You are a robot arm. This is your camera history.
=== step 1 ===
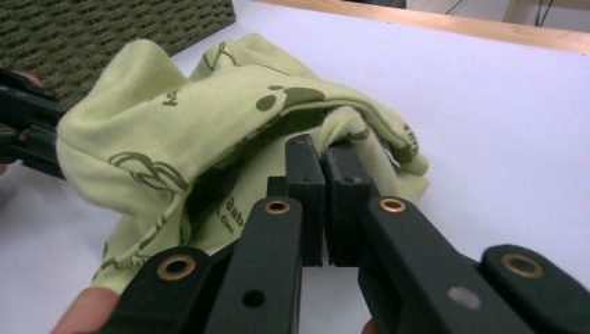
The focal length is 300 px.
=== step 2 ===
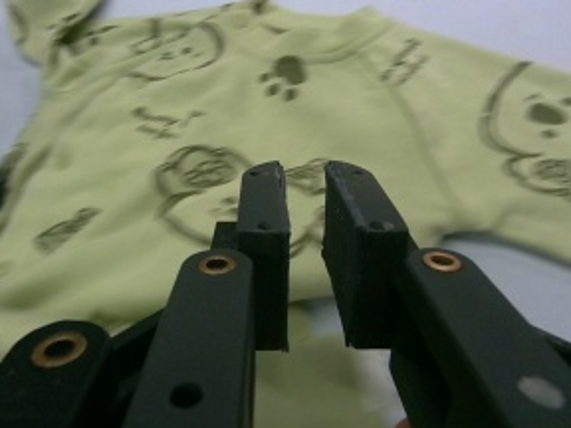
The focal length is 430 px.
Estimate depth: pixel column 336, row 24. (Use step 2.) It's roughly 0.262 m from the lens.
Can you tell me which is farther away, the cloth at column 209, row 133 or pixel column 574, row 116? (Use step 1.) Looks like pixel column 574, row 116.
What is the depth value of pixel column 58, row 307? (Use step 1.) I'd say 0.176 m.
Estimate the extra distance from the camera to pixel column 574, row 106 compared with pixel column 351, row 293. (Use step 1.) Depth difference is 0.078 m.
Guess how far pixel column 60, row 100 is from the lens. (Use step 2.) It's roughly 0.258 m from the lens.
